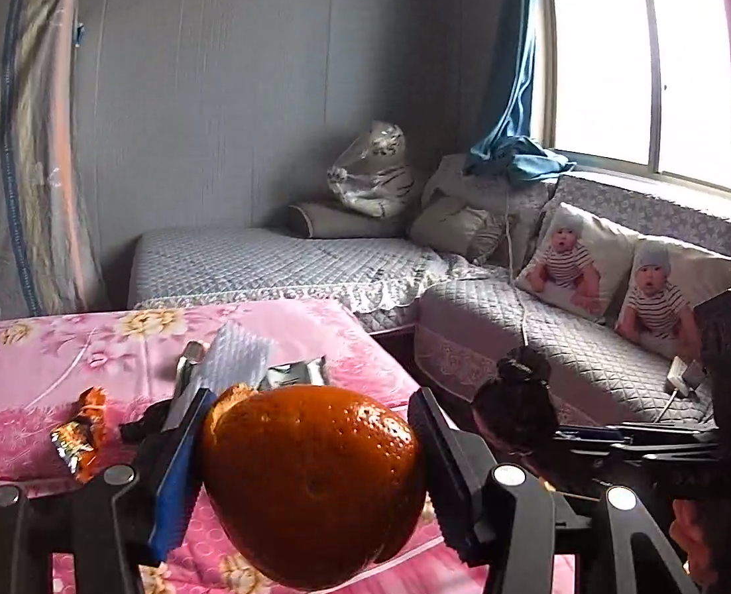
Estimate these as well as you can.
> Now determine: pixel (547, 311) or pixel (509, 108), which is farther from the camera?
That's pixel (509, 108).
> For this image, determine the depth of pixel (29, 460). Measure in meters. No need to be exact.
The depth is 0.3 m.
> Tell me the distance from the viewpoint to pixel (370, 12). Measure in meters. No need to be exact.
Looks like 1.9 m.
